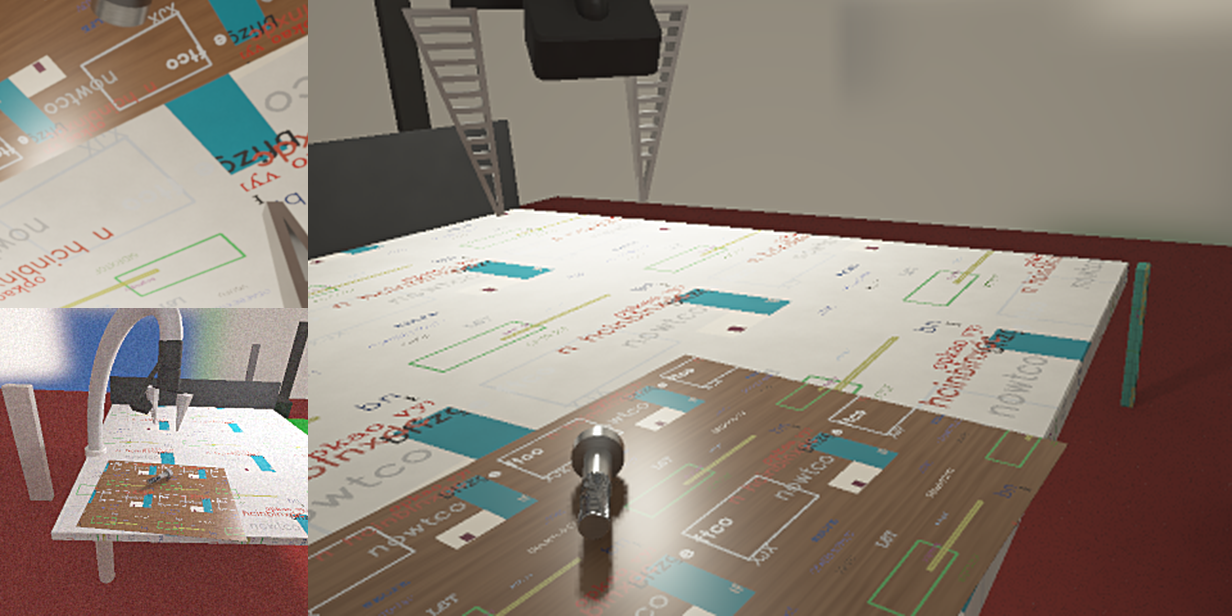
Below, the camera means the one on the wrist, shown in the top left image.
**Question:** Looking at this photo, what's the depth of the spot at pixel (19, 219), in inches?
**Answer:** Approximately 19.0 inches.

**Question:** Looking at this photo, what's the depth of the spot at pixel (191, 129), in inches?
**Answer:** Approximately 15.9 inches.

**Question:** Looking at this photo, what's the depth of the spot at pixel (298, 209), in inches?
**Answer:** Approximately 19.3 inches.

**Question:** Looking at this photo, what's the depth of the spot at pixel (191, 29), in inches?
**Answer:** Approximately 13.0 inches.

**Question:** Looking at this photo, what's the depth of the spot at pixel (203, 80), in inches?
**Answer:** Approximately 14.4 inches.

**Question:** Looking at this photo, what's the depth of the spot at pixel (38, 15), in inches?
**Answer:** Approximately 12.5 inches.

